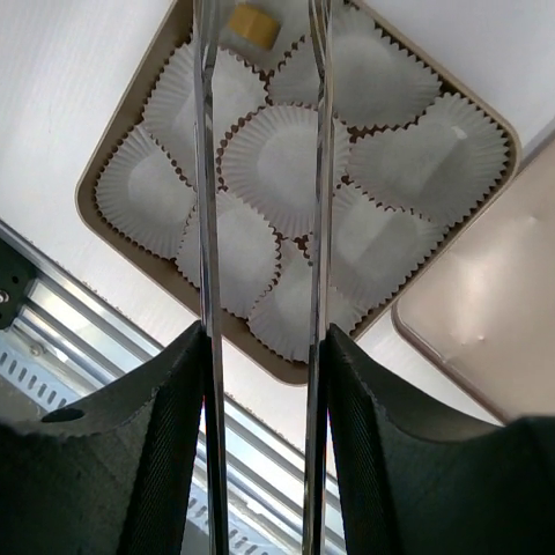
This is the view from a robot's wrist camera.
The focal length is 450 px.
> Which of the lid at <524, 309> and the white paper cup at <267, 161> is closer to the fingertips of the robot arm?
The white paper cup.
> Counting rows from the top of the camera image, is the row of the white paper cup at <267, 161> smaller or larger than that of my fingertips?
Smaller.
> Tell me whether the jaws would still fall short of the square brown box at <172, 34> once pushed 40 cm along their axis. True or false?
False.
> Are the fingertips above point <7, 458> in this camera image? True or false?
True.
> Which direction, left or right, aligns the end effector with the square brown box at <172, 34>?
Left.
